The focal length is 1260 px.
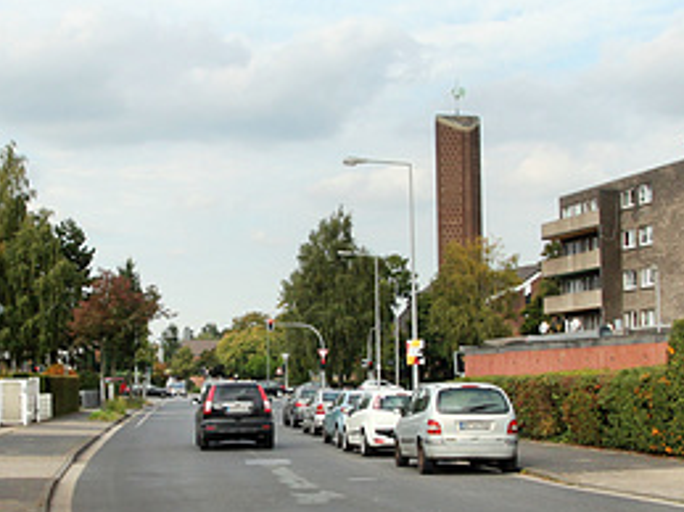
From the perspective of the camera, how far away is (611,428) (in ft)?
88.5

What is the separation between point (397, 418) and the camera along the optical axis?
26887mm

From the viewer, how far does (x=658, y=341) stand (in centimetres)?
3444

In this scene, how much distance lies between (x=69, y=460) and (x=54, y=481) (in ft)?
19.6

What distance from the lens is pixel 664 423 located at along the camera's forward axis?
80.4ft

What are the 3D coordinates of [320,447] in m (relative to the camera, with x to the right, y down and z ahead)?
(-0.55, 4.89, 32.03)

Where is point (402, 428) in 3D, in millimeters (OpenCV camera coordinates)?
(1138, 3279, 23882)

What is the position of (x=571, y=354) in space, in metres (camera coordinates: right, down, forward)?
(7.08, 3.10, 39.66)

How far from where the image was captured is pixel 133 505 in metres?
17.4

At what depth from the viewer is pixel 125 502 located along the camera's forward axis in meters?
17.9

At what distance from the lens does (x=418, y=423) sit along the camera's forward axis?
22456mm

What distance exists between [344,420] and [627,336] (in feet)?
35.3

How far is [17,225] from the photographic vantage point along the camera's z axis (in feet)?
190

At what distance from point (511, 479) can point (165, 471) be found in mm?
6814

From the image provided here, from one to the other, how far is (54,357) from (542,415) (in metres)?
40.8

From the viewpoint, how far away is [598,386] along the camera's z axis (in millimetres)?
27964

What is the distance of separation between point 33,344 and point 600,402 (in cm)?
3529
